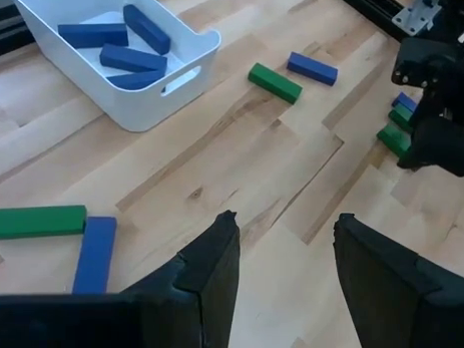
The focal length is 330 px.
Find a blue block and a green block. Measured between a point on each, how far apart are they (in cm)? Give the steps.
Blue block: pixel (96, 253), depth ≈ 28.6 cm
Green block: pixel (45, 221), depth ≈ 28.8 cm
Gap in the image plane ≈ 5.5 cm
Depth gap = 28.8 − 28.6 = 0.2 cm
Distance = √(gap in the image plane² + depth gap²) = √(5.5² + 0.2²) = 5.5 cm
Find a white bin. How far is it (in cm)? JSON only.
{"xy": [73, 5], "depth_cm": 39.1}
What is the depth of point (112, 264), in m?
0.30
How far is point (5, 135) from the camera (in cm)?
32.8
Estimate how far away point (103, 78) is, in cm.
29.6
